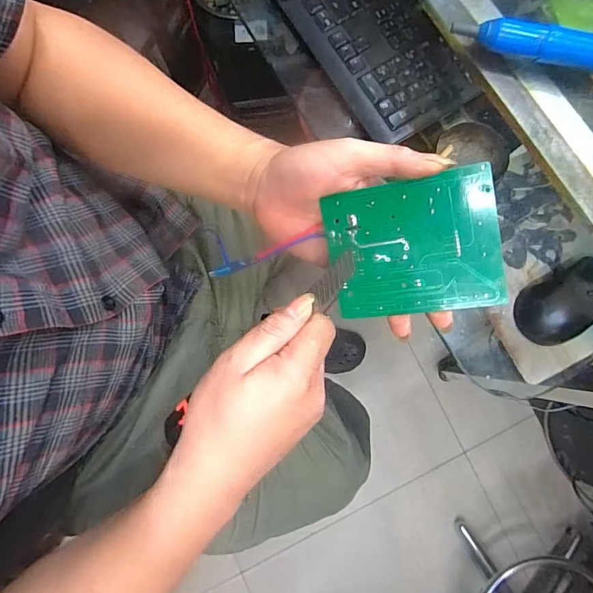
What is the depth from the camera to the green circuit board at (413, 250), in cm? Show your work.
Opposite edges: (328, 259), (500, 232)
Real size parallel to the image plane ~ 11.9 cm
Apparent size = sqrt((500 - 328)**2 + (259 - 232)**2) = 174 px
Focal length ~ 410 px
Depth = focal length * real size / apparent size = 410 * 11.9 / 174 = 28.0 cm
